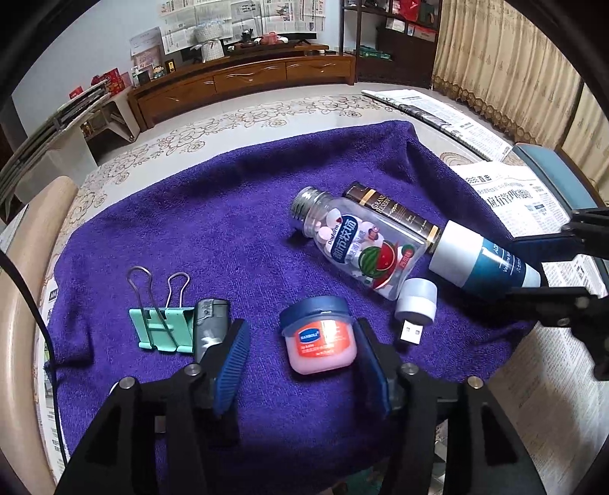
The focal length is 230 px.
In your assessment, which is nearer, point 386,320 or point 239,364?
point 239,364

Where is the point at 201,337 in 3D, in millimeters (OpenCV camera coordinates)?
(-52, 38, 111)

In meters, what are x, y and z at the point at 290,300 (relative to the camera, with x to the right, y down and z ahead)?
(-0.006, 0.021, 0.134)

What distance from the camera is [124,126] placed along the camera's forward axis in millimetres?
1150

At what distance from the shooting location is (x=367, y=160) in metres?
0.199

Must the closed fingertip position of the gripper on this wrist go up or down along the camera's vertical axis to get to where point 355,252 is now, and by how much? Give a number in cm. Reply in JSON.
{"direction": "up", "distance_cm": 4.2}

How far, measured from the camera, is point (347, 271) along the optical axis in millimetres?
134

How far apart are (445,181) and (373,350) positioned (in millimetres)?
154

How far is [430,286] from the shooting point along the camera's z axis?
112mm

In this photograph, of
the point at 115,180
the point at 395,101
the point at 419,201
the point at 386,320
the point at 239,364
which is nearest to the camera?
the point at 239,364

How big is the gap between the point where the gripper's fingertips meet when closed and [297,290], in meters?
0.021

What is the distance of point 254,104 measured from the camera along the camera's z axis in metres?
1.333

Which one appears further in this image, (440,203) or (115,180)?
(115,180)

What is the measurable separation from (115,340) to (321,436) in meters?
0.146

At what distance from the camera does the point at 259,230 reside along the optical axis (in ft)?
0.531

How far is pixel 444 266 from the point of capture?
0.119m

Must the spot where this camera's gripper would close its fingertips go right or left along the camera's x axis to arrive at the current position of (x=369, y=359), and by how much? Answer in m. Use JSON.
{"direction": "right", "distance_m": 0.028}

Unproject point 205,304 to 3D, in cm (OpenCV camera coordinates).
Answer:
(-5.2, 2.1, 12.0)

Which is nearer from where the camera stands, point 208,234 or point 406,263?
point 406,263

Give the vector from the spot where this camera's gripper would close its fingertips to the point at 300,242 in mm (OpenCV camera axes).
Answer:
(0, -50, 25)

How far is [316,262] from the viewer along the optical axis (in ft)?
0.483

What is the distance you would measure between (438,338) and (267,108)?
36.7 centimetres

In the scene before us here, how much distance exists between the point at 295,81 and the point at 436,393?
2.065 meters

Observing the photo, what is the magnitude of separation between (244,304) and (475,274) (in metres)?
0.137

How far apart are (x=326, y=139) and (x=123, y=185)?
0.829ft

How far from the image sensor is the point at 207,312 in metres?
0.117

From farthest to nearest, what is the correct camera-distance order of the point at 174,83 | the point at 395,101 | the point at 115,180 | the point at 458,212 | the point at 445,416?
the point at 174,83 → the point at 395,101 → the point at 115,180 → the point at 458,212 → the point at 445,416
